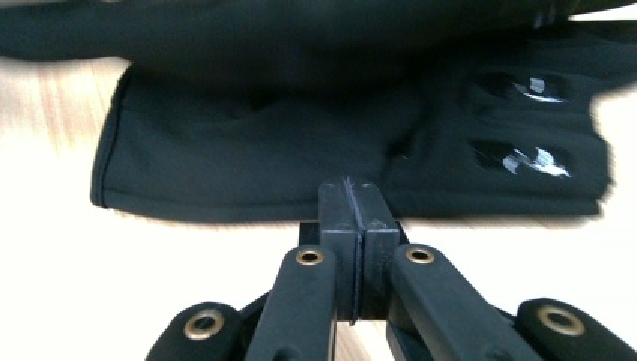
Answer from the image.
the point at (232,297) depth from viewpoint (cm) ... 10.5
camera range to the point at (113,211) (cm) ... 13.1
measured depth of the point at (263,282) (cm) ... 10.8
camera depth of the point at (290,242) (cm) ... 11.7
